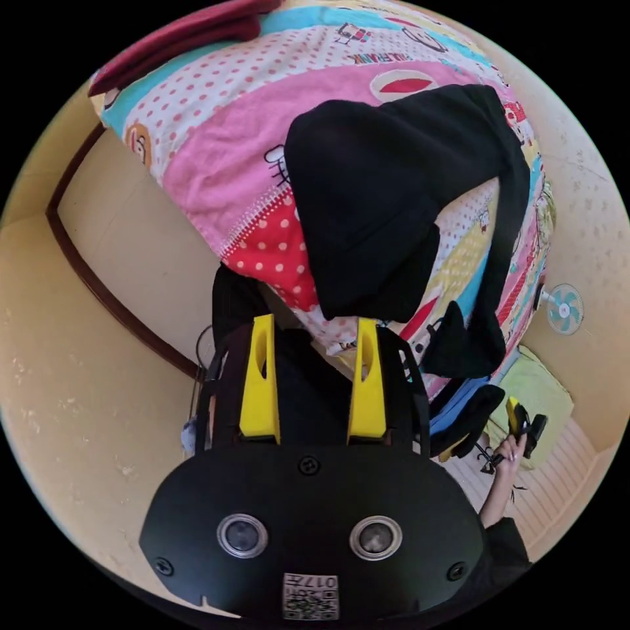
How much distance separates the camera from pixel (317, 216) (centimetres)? 13.6 cm
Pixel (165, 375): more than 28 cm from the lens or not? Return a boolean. True
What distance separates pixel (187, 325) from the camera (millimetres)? 650 mm
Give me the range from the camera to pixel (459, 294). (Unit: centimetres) 28.9 cm
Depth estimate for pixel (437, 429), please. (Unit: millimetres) 434 mm
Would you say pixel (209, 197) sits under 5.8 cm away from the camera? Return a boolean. False
